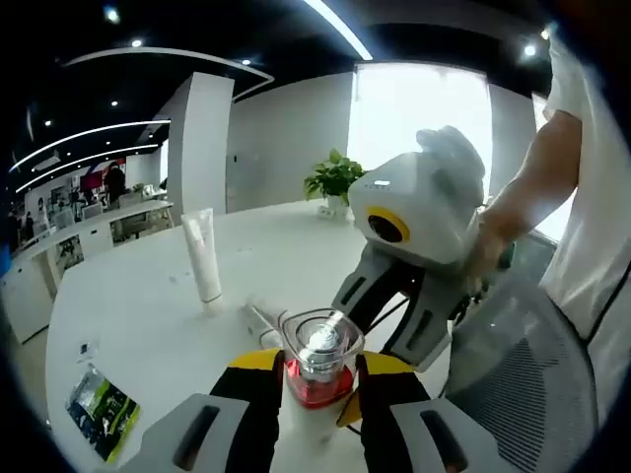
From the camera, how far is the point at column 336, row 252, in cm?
Close to 65.9 cm.
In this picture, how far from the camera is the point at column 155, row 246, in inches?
It's about 24.4 in away.
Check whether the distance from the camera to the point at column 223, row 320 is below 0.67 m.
Yes.
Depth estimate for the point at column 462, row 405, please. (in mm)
About 177 mm.
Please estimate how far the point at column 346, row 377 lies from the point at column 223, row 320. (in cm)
It comes to 29.3 cm.
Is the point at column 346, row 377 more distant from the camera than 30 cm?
No.
